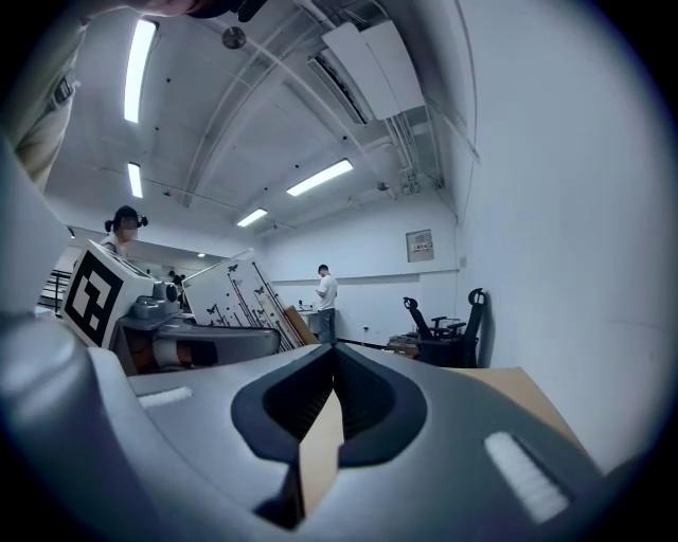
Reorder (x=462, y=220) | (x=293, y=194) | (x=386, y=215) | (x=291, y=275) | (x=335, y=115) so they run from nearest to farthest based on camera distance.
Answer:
(x=335, y=115), (x=462, y=220), (x=293, y=194), (x=386, y=215), (x=291, y=275)

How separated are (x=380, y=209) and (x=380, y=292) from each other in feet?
5.343

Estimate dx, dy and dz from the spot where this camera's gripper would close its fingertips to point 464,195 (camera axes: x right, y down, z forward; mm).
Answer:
(1465, -850, 1353)

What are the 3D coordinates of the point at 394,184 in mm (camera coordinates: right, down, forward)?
(995, -1382, 2502)

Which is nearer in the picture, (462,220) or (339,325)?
(462,220)

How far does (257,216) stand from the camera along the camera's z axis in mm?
3203

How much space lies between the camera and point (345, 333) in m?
3.246

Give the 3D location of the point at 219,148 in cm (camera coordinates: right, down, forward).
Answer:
(-179.2, -178.9, 180.9)

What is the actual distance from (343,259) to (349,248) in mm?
272

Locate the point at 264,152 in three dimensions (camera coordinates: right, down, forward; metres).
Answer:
(-1.187, -1.844, 2.191)

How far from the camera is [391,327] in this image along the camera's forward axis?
8.941ft

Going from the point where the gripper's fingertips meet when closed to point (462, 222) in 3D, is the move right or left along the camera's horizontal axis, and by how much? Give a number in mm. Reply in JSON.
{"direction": "right", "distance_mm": 1776}

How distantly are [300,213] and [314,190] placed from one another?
0.900 meters

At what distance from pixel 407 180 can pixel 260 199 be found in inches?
123.11

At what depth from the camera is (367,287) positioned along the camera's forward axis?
10.147 ft

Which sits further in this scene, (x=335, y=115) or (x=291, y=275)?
(x=291, y=275)

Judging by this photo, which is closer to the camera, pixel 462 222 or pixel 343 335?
pixel 462 222

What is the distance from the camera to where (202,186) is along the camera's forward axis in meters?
2.600

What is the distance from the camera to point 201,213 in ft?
11.814

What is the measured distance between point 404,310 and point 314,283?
216.5cm

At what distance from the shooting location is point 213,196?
3140 millimetres

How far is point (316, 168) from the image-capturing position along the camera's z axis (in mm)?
2558

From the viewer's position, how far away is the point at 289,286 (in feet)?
14.349

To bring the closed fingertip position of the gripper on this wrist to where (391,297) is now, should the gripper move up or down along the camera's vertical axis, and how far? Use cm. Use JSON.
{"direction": "down", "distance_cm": 54.6}

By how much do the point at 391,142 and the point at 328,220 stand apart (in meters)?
2.238

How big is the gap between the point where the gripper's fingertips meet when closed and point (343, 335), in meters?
3.495

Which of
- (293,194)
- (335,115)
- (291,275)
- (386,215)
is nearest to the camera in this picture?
(335,115)
